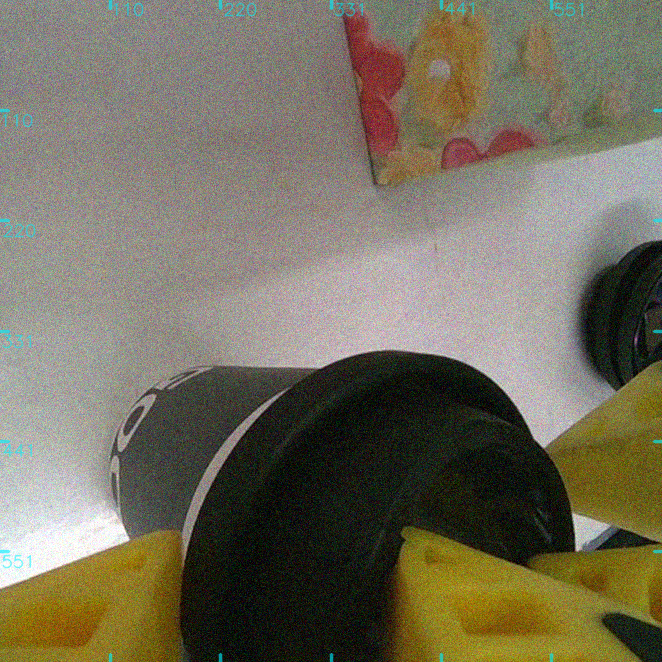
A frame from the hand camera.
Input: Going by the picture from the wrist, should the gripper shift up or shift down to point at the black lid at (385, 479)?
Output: up
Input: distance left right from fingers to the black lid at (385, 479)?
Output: right: 1.6 centimeters
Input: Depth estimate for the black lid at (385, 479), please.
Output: 8.5 centimeters
